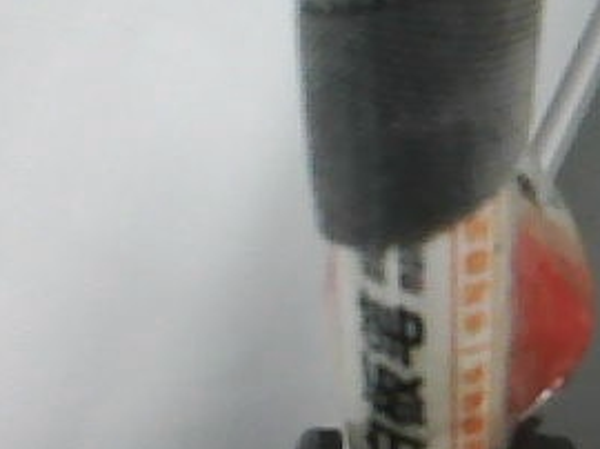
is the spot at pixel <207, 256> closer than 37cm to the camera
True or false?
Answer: true
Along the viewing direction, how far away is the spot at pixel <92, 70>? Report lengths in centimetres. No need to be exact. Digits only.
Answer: 25
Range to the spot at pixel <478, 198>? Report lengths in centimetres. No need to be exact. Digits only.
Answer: 8
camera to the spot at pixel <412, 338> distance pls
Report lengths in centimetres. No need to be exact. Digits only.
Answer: 9
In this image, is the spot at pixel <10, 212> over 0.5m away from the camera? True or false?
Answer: false
